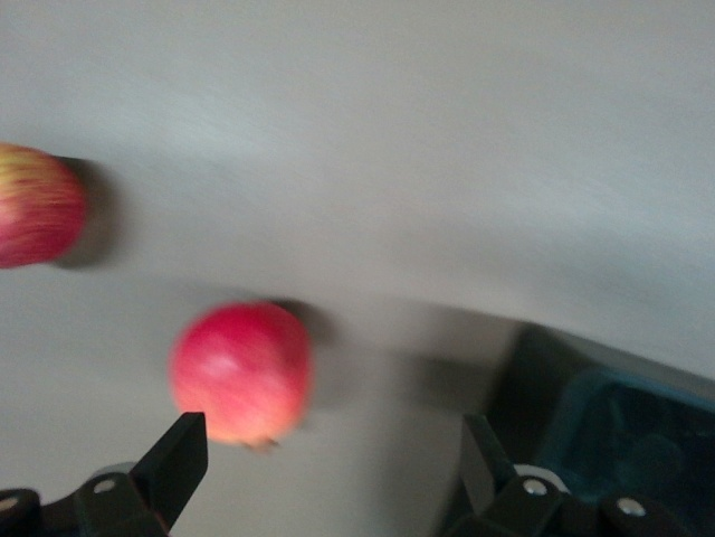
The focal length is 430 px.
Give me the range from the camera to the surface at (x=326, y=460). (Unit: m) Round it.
0.29 m
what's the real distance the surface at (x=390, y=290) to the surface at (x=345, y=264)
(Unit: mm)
31 mm
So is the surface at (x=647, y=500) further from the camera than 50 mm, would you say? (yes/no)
yes
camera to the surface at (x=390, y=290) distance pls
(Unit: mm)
265 mm
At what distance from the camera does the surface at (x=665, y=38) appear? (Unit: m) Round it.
0.23 m
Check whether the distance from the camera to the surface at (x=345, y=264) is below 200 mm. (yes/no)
no
